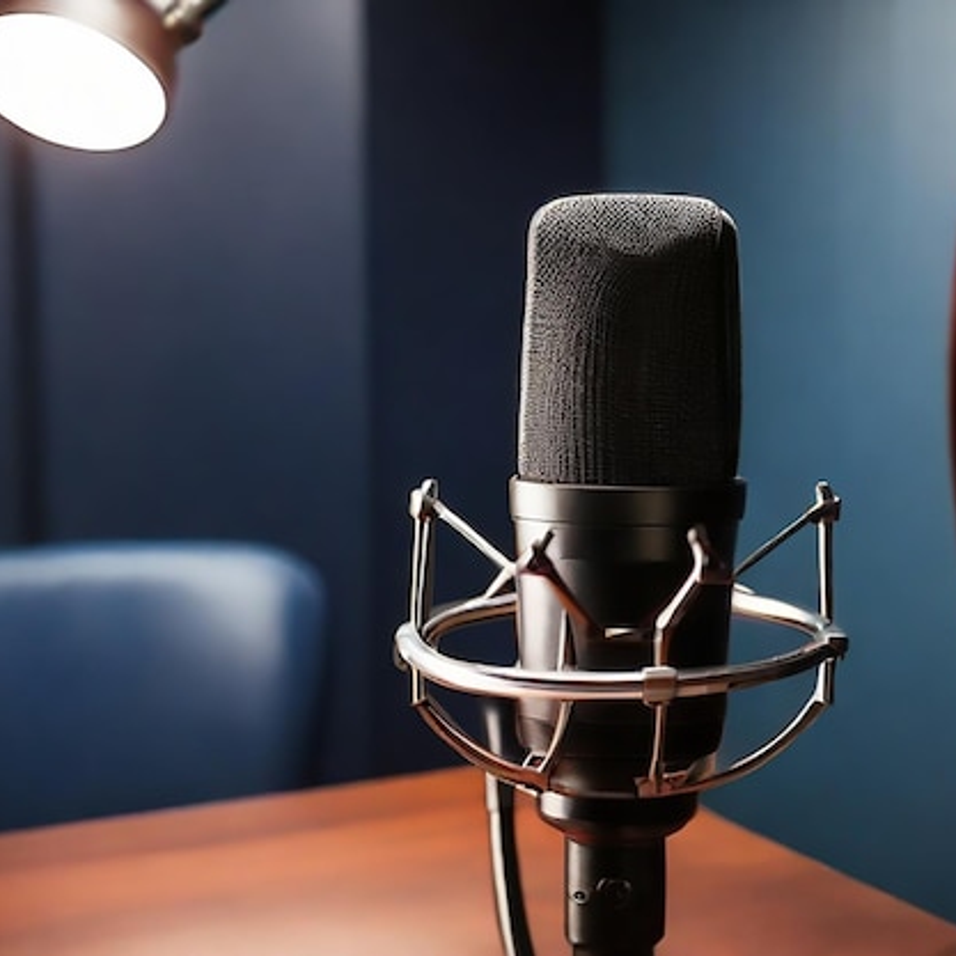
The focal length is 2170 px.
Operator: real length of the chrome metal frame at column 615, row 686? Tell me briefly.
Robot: About 0.103 metres.
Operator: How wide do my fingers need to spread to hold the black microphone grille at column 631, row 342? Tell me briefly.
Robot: It's about 0.052 metres across.
